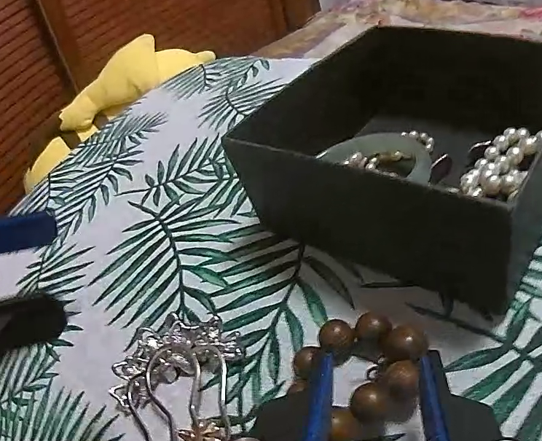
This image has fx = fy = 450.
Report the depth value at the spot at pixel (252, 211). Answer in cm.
24.6 cm
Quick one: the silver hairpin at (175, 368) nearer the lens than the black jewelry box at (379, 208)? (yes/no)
no
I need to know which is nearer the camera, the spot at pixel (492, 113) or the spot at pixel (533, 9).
the spot at pixel (492, 113)
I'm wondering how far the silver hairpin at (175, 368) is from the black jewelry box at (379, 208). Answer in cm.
10.8 cm
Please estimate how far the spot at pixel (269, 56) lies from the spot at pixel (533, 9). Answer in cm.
78.9 cm
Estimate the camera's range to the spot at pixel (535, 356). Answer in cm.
13.1 cm
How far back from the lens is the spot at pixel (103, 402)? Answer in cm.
18.5 cm
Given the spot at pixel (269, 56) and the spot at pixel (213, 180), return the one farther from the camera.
the spot at pixel (269, 56)
